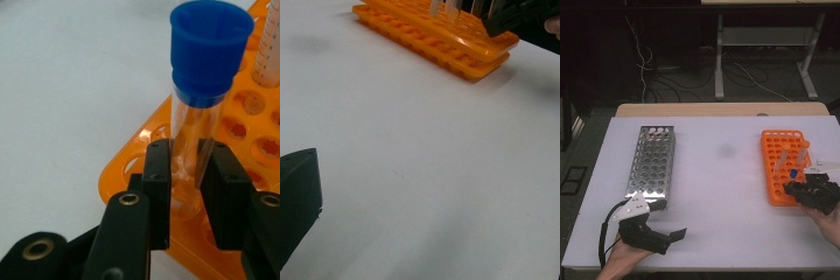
### The uncapped graduated tube at <278, 40> — depth?
(1) 11.5 cm (2) 5.6 cm
1

### Find the distance between the point at <222, 209> and the camera.
(1) 2.7 cm (2) 7.0 cm (3) 4.3 cm
2

### How much farther off is the point at <57, 28> than the blue cap at <209, 48>?
(1) 22.9 cm (2) 40.5 cm
1

### Depth to the point at <267, 171>, please.
(1) 11.4 cm (2) 18.0 cm
1

